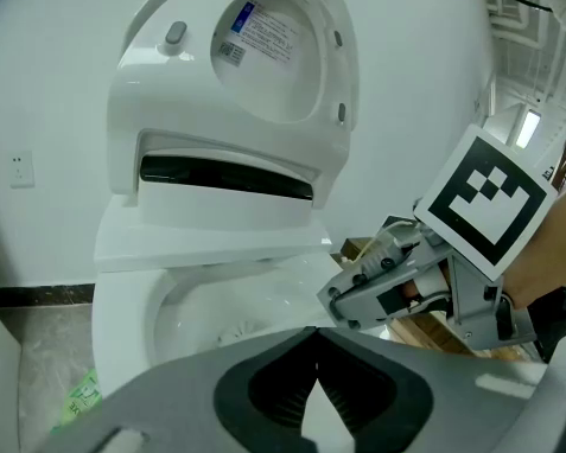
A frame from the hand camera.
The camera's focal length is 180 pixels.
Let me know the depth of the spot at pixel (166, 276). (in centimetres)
Roughly 22.3cm from the viewpoint.
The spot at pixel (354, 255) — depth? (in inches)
Its depth is about 37.7in.
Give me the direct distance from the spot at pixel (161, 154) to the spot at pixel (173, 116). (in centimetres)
Around 5.8cm, point to point.
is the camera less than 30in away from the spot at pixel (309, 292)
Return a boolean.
True
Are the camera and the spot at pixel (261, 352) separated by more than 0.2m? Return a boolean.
False
